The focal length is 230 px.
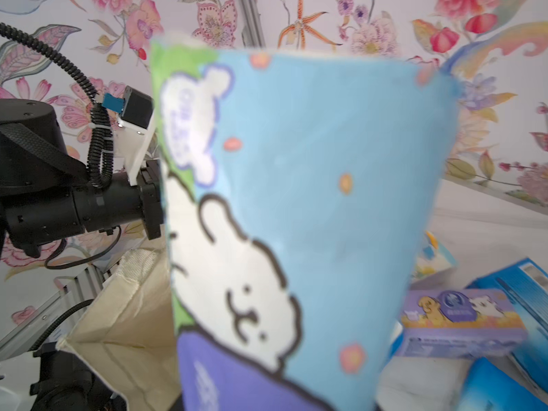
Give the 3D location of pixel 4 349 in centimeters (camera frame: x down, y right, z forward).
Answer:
(31.1, -62.5, 54.0)

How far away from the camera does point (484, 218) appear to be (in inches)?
18.30

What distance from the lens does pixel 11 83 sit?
40.6 centimetres

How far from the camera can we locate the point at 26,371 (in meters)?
0.319

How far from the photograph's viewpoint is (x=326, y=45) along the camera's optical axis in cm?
57.9

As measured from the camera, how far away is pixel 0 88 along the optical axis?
398mm

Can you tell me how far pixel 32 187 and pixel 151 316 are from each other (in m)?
0.180

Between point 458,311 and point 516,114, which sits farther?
point 516,114

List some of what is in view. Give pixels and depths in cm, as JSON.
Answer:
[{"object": "lavender pack", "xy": [460, 321], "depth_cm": 29.8}]

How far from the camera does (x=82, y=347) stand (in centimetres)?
23.5

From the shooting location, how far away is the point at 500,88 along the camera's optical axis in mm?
410

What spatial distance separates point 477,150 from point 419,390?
452 millimetres

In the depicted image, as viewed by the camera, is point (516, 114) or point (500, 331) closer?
point (500, 331)

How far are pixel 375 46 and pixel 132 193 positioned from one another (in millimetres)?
557

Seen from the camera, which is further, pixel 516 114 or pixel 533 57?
pixel 516 114

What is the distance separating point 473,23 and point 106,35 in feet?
2.241

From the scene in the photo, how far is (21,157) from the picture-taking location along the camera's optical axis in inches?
6.85

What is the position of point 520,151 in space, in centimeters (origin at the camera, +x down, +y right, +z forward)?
(-9.7, 47.6, 44.3)
